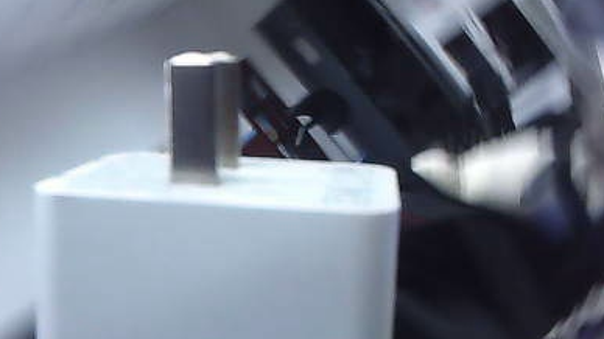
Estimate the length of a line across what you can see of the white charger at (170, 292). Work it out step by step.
Real size ~ 4.2 cm
Edges: (42, 292), (393, 292)
Size in pixels = 393 - 42 = 351 px
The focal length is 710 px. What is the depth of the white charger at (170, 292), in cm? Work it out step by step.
Depth = focal length * real size / size in pixels = 710 * 4.2 / 351 = 8.5 cm
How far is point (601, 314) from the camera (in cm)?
195.7
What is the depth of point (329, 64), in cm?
529.9
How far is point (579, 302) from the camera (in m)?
1.720
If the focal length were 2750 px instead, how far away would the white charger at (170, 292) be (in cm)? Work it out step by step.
Depth = focal length * real size / size in pixels = 2750 * 4.2 / 351 = 32.9 cm
